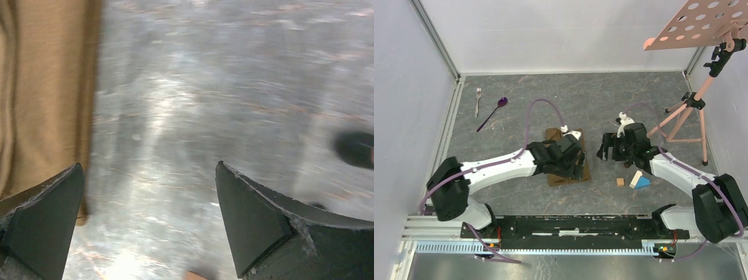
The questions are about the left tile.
Give me the depth of the napkin located at <22, 93>.
23.3 cm
Is the napkin located at <22, 93> on the gripper's right or left side?
Left
